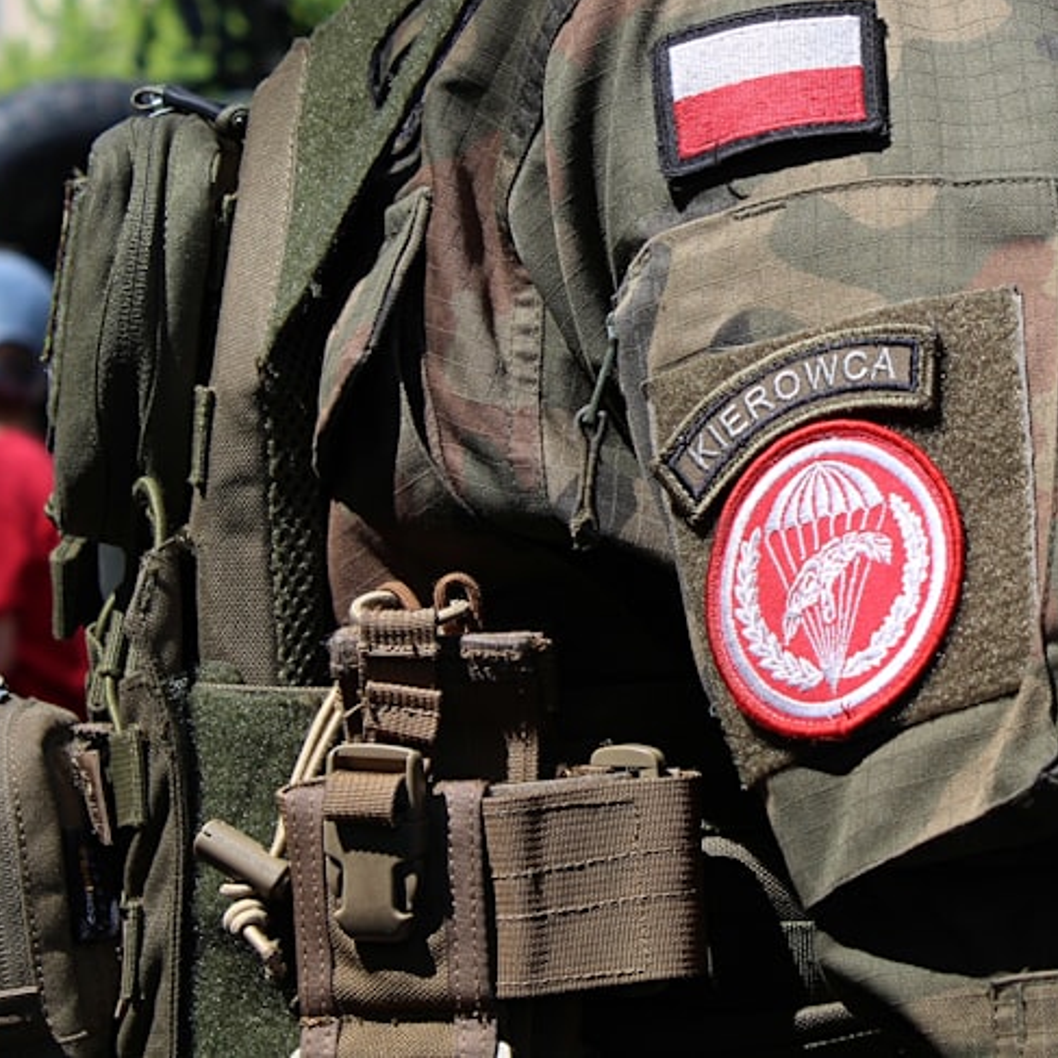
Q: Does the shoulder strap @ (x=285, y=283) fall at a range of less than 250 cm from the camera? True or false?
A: True
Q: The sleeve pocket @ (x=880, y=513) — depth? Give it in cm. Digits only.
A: 114.3
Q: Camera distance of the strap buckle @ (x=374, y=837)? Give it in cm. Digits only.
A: 123.8
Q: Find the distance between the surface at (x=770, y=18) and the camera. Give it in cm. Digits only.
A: 121.3
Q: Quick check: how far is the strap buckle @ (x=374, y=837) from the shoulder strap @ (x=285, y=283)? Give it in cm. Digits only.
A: 17.9
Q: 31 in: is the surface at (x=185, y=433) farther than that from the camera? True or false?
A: True
